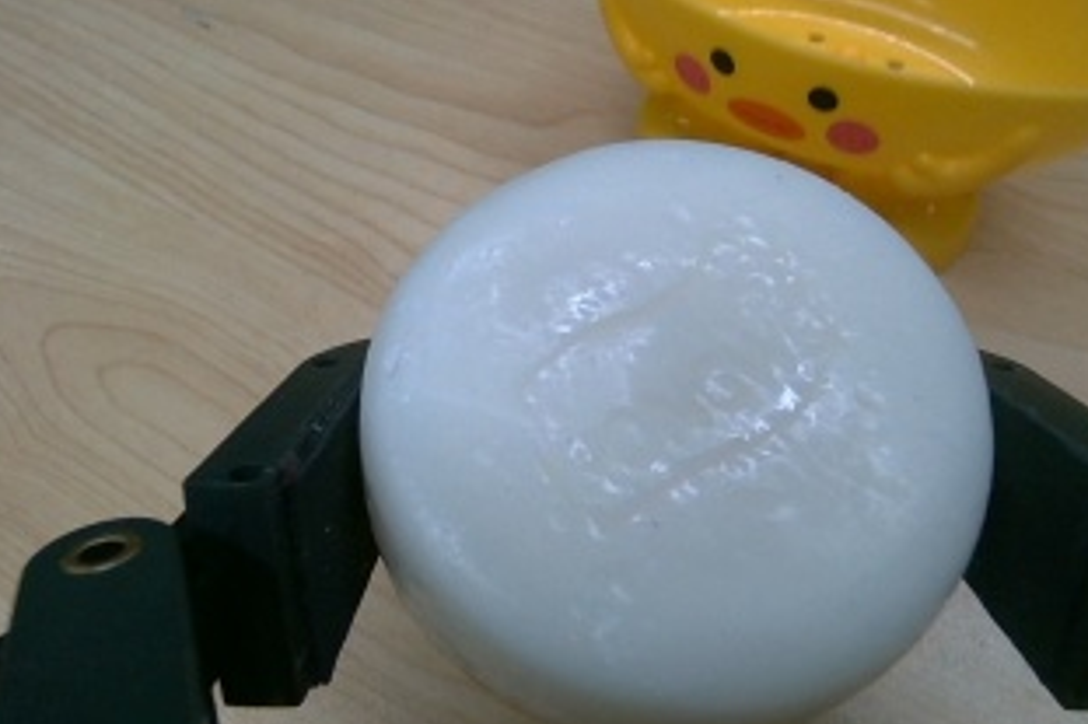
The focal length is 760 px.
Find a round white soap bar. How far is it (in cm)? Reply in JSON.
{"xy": [676, 417], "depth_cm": 7.2}
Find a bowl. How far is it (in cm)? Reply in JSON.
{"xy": [939, 47], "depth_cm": 19.2}
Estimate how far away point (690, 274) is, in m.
0.077
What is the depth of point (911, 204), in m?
0.164
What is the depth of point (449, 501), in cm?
7.1
